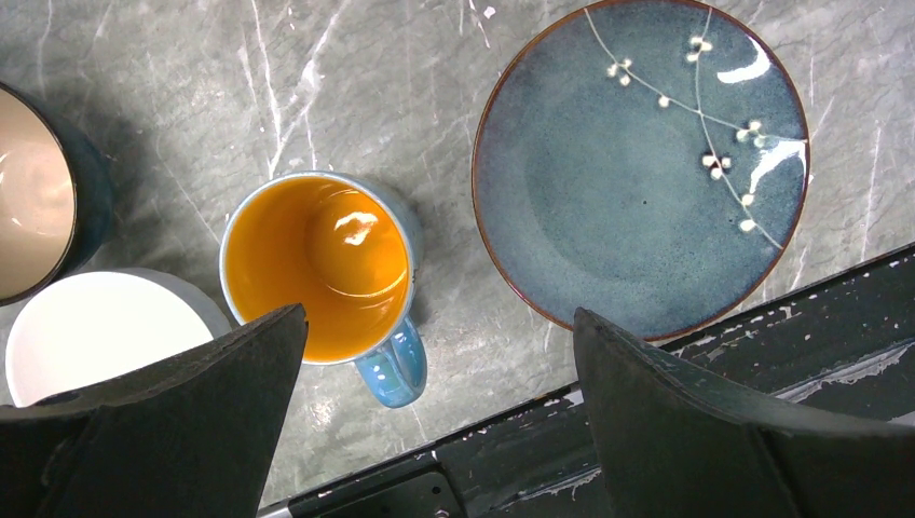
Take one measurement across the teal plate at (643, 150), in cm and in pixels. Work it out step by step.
True span ≈ 21.0 cm
Edges: (476, 143), (805, 189)
Span in pixels = sqrt((805 - 476)^2 + (189 - 143)^2) = 332 px
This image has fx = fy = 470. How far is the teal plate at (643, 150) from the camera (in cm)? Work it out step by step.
Depth = focal length * true span / span in pixels = 470 * 21.0 / 332 = 29.7 cm
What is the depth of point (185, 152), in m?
0.302
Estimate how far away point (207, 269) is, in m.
0.314
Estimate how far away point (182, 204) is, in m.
0.307
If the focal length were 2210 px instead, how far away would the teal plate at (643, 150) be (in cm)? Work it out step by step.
Depth = focal length * true span / span in pixels = 2210 * 21.0 / 332 = 139.8 cm
